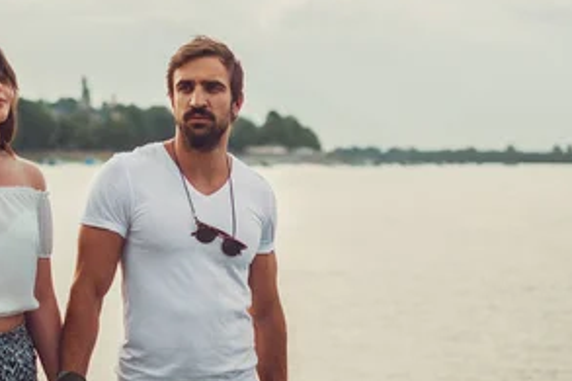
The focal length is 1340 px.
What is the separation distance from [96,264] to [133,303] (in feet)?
0.62

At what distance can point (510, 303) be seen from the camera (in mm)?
34035

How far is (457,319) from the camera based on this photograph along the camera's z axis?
30.0 metres

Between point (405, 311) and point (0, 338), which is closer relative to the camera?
point (0, 338)

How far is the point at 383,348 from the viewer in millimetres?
24309

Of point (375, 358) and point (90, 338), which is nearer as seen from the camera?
point (90, 338)

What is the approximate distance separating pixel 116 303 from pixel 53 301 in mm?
24987

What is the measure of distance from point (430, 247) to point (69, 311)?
176 feet

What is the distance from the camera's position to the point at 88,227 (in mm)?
4327

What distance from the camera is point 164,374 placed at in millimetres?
4309

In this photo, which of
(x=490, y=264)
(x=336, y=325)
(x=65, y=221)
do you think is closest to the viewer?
(x=336, y=325)

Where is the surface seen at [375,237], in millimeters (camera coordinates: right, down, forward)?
(4277, 2241, 64552)

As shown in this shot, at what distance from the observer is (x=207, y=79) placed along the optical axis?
14.4ft

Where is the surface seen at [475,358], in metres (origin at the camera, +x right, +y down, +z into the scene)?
(3.25, 2.89, 23.32)

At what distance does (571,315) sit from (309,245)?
26870 millimetres

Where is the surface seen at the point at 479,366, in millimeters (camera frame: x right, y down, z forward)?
(3171, 2891, 22298)

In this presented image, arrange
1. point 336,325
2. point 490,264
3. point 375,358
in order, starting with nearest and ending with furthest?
point 375,358 < point 336,325 < point 490,264

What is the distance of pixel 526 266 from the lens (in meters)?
47.4

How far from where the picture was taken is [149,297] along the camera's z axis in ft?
14.1

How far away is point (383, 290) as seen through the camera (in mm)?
37237

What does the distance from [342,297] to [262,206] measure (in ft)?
99.6

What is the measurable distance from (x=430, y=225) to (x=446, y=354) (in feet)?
180

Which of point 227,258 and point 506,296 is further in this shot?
point 506,296
